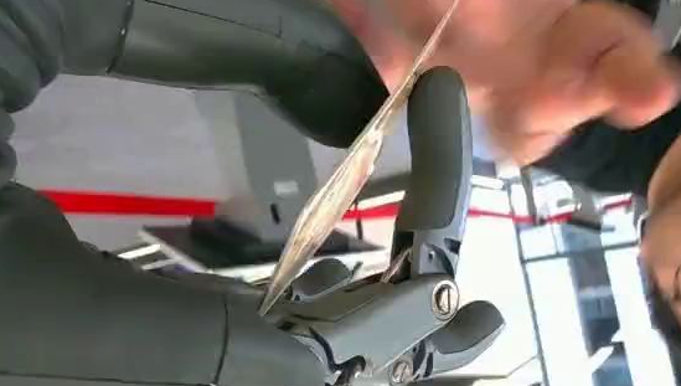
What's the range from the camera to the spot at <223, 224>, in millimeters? 1300
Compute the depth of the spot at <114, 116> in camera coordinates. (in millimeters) 3080
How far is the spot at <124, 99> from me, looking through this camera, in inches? 113.6
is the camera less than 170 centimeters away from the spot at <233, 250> yes
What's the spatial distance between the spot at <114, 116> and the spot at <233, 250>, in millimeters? 2252
